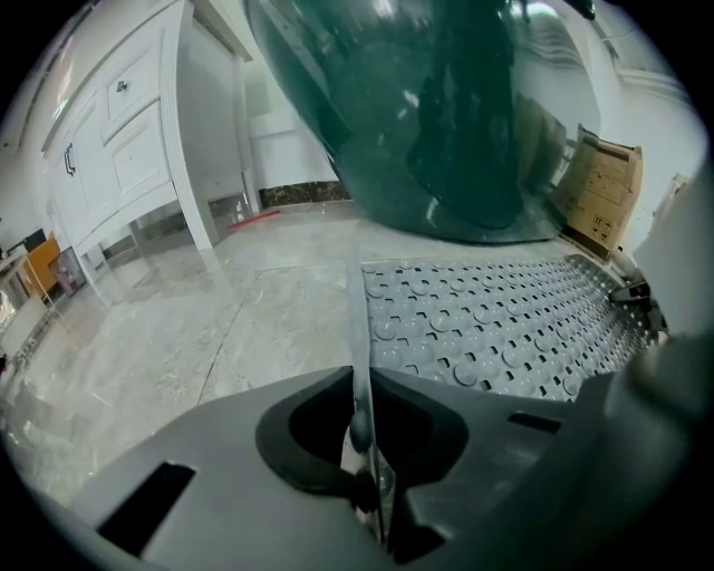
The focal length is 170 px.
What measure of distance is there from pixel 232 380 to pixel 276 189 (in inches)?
32.77

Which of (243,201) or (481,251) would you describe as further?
(243,201)

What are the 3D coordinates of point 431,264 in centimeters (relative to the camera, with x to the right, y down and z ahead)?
(12.0, -3.4, 25.1)

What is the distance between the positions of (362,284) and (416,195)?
21.3 cm

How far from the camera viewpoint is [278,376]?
127mm

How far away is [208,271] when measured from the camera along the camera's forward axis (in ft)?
0.905

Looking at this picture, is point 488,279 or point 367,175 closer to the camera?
point 488,279

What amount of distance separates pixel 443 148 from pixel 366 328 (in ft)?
0.957

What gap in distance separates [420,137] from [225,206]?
3.022 ft

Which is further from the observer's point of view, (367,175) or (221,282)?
(367,175)

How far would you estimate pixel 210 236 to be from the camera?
368mm

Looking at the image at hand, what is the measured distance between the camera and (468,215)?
277 mm

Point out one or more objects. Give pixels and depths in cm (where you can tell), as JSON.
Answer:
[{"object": "mat", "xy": [502, 318], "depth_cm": 15.8}, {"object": "white cabinet", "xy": [123, 145]}]

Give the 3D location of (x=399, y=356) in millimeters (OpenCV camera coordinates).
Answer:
(39, 60, 136)

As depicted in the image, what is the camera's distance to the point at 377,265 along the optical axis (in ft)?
0.836

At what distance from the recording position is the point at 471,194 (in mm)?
245

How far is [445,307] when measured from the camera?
0.179 meters

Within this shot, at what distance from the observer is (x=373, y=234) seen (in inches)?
14.47
